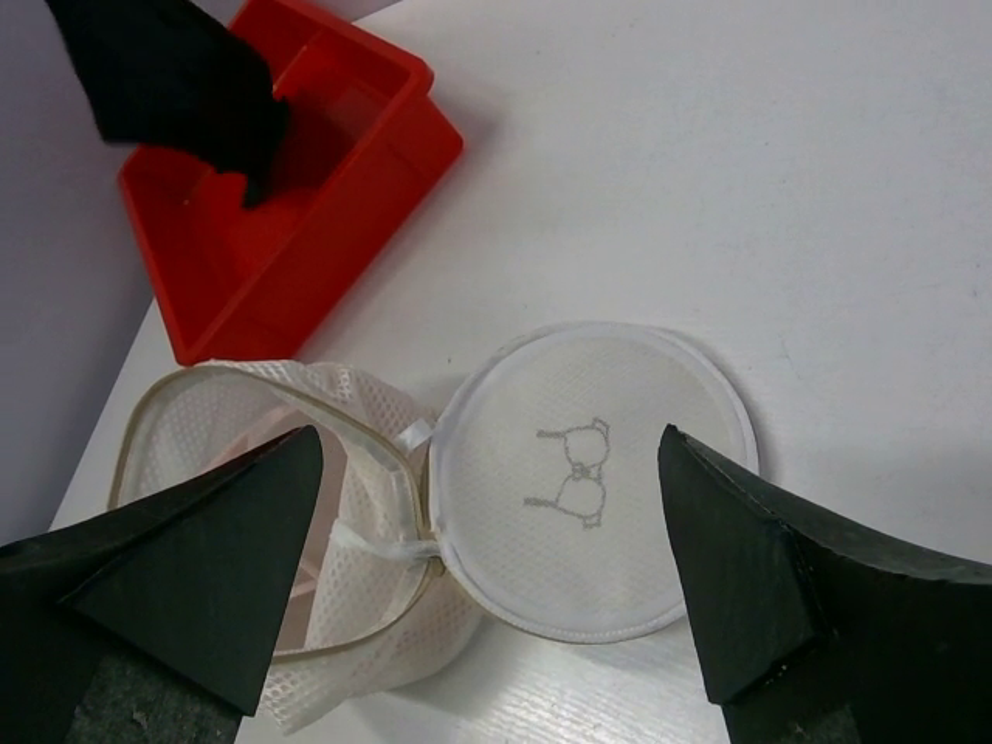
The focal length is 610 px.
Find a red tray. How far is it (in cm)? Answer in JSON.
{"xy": [365, 171], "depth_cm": 44.7}
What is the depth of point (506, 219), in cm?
43.9
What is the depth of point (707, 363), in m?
0.31
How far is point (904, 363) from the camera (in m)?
0.27
